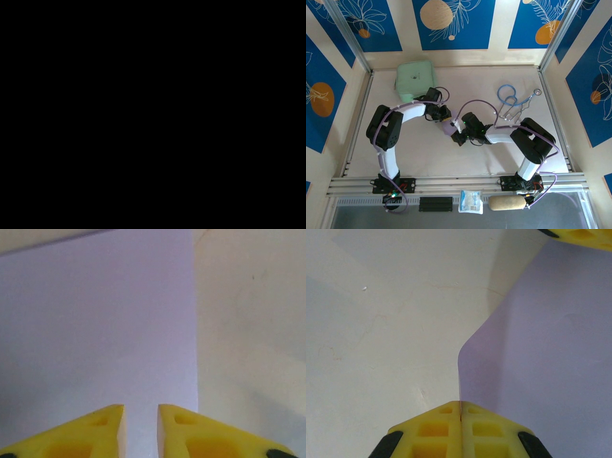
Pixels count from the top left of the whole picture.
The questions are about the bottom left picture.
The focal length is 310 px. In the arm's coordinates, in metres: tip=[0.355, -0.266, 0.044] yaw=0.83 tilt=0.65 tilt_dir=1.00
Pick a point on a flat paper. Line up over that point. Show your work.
Flat paper: at (57, 321)
Spot straight below the gripper: (99, 383)
Gap right in the picture ~ -0.014 m
Gap up in the picture ~ 0.028 m
Picture right, in the arm's axes = (cos(yaw), sin(yaw)) = (cos(0.83), sin(0.83)) = (0.675, 0.738)
Picture up, in the arm's axes = (-sin(yaw), cos(yaw)) = (-0.738, 0.675)
Move = gap right * picture right + gap up * picture up = -0.014 * (0.675, 0.738) + 0.028 * (-0.738, 0.675) = (-0.030, 0.009) m
Target = tip + move = (0.355, -0.266) + (-0.030, 0.009) = (0.325, -0.257) m
Length of the move = sqrt((-0.030)**2 + 0.009**2) = 0.031 m
Lined up already (within 0.02 m)? 0.031 >= 0.02, so no
